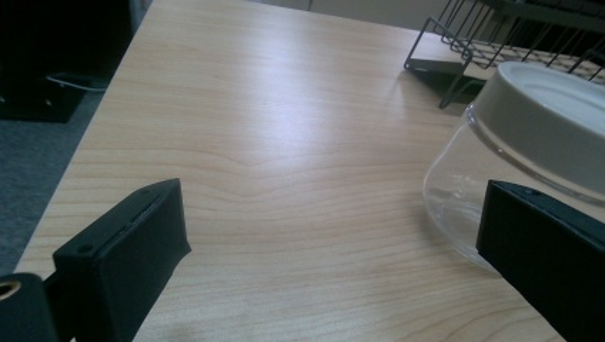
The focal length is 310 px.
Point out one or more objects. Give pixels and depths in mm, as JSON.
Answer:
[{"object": "jar", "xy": [520, 150], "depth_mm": 116}]

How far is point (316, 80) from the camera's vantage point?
29.0 centimetres

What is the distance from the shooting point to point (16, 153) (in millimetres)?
927

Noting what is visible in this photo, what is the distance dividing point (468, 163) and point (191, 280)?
0.13 m

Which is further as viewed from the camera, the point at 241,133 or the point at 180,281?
the point at 241,133

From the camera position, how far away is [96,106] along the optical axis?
1.15 metres

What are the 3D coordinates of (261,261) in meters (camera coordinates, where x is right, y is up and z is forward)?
(-0.019, -0.041, 0.142)

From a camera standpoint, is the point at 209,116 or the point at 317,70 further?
the point at 317,70

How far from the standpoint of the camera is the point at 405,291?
14.5cm

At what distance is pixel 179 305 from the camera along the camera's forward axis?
121 millimetres

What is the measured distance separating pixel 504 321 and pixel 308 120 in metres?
0.17

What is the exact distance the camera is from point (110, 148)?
17.4cm

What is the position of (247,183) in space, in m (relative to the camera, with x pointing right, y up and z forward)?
(-0.031, -0.007, 0.176)

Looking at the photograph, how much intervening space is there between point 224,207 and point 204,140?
56mm

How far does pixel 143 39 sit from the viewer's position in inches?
11.08

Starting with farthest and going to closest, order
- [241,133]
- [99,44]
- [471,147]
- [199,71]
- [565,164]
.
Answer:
[99,44] → [199,71] → [241,133] → [471,147] → [565,164]

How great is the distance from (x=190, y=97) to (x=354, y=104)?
0.442 feet

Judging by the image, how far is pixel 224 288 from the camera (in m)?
0.13
